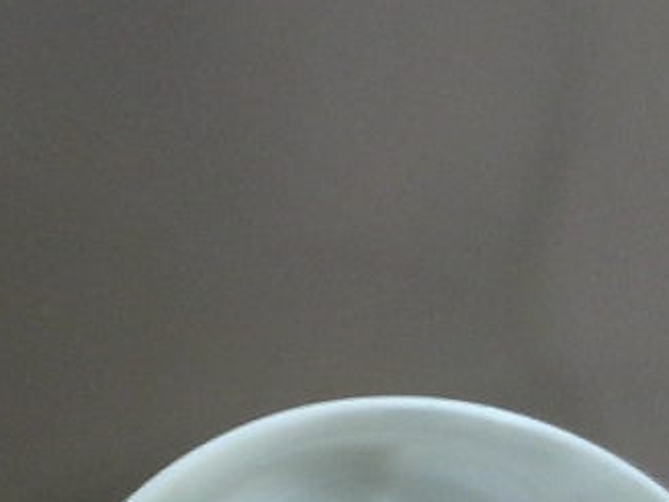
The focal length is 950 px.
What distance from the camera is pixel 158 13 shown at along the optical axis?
7.55 inches

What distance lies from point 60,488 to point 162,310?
0.039 meters

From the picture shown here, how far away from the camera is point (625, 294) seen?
0.187m

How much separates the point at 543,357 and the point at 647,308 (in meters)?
0.022

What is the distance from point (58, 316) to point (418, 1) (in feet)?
0.312

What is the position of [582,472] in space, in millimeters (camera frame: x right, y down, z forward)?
(37, 33, 144)

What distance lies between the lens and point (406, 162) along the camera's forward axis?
0.189 m

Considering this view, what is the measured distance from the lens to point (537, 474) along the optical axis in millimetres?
152

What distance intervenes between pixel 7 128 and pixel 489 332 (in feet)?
0.342

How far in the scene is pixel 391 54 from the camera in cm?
19.1

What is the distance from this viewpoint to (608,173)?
0.190 m

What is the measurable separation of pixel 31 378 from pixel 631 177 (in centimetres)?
12.3

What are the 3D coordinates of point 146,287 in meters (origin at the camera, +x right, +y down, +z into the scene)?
(-0.037, 0.007, 0.185)

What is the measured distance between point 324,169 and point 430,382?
4.6 centimetres

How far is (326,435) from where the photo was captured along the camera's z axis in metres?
0.144

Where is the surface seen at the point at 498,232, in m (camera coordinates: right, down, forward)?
(0.032, -0.004, 0.188)

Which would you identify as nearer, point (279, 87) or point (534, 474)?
point (534, 474)

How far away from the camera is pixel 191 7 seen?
19.2 cm

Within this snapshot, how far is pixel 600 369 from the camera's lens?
185 millimetres
